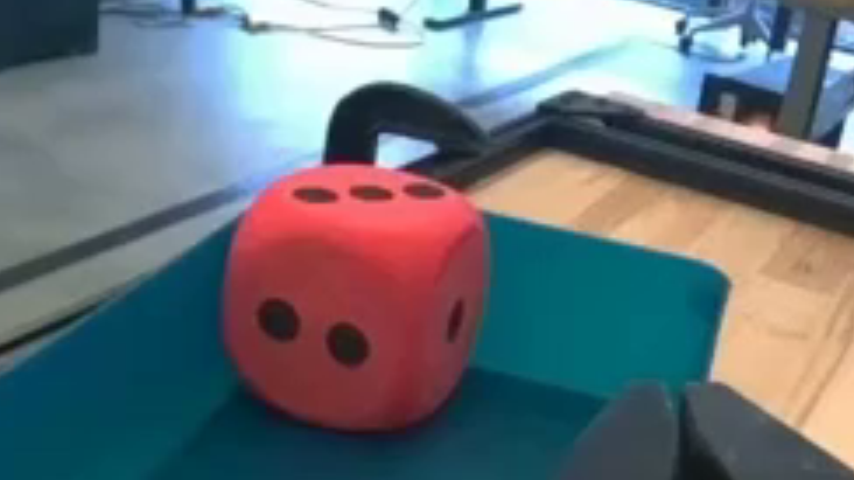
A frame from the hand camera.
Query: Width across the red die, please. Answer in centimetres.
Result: Approximately 10.0 centimeters
